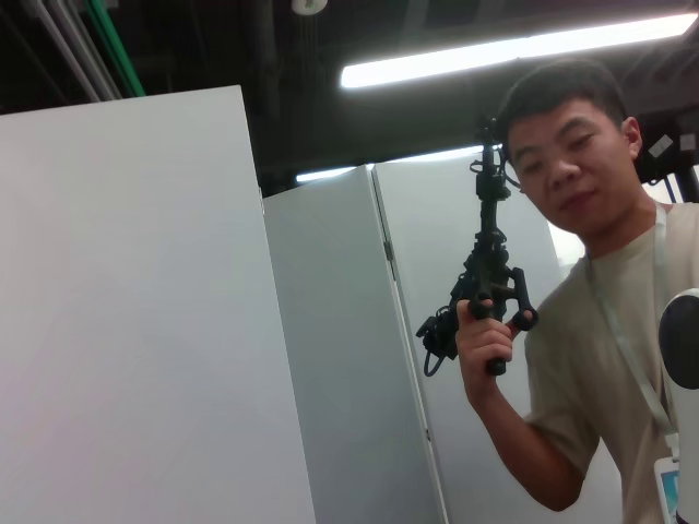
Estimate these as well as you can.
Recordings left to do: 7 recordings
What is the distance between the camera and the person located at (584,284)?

0.94 m.

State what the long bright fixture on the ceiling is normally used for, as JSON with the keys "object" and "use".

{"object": "ceiling light", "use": "lighting up the room"}

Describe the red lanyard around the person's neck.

The lanyard around the person's neck is not red; it is a pale, whitish colour.

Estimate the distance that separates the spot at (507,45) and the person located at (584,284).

3.41 m.

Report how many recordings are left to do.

There are 7 recordings left to do.

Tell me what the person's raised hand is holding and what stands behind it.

The raised hand is holding a black mechanical device with cables, and pale panels stand behind it.

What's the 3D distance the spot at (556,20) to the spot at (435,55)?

1.30 m.

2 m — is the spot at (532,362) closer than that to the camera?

Yes.

